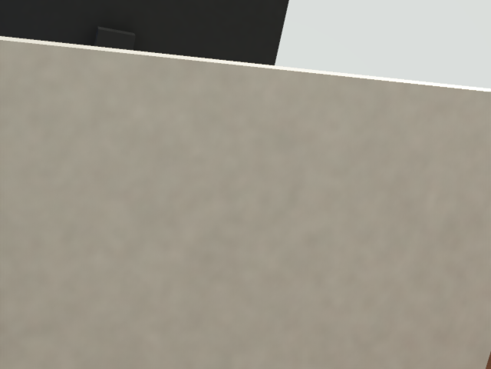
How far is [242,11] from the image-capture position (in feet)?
5.04

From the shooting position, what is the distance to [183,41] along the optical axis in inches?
60.36

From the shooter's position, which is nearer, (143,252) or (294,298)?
(143,252)

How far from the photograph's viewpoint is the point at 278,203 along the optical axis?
4.215 ft

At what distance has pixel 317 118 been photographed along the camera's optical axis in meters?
1.27

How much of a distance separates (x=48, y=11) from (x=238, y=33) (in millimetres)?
285

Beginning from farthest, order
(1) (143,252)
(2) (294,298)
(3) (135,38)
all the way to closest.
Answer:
(3) (135,38) > (2) (294,298) > (1) (143,252)

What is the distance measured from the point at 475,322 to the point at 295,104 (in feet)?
1.84

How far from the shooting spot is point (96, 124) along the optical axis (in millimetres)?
1102

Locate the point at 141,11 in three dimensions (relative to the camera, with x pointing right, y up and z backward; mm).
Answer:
(-155, 258, -1507)

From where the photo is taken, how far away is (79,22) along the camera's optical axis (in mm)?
1495

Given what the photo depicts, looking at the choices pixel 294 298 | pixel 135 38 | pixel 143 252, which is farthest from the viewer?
pixel 135 38

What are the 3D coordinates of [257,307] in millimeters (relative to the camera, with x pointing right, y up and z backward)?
(16, -161, -1326)

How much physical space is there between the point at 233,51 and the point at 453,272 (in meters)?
0.47

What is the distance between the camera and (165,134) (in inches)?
45.49

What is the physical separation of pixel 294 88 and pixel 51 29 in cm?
44.3

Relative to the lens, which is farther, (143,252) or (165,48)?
(165,48)

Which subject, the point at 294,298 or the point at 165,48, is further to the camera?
the point at 165,48

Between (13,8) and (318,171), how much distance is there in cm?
52.1

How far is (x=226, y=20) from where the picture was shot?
60.48 inches

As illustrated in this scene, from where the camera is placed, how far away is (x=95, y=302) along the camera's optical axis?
1.18 meters

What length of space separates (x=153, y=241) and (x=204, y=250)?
7.7cm

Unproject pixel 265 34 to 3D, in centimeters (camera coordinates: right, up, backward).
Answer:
(3.1, 22.9, -155.5)
